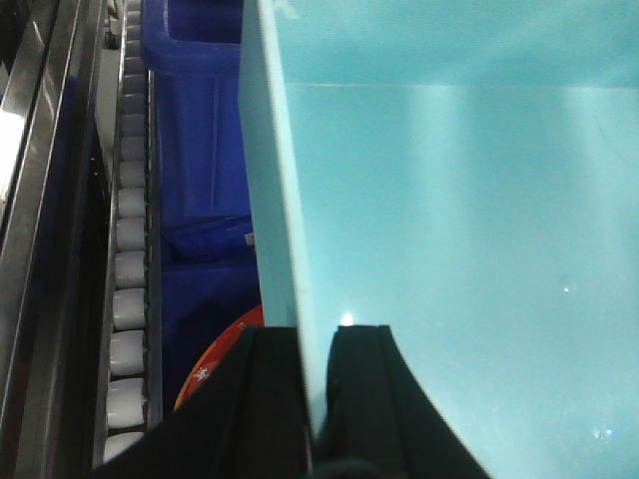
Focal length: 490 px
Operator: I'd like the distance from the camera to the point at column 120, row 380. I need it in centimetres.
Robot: Approximately 35.8 cm.
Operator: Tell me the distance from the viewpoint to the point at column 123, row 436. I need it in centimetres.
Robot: Approximately 34.1 cm.
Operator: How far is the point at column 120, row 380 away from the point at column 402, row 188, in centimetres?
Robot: Approximately 25.8 cm.
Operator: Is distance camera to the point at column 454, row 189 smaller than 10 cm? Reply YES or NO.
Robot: NO.
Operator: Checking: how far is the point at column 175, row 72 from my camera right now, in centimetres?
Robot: Approximately 30.7 cm.
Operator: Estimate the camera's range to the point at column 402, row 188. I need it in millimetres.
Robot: Approximately 228 mm.
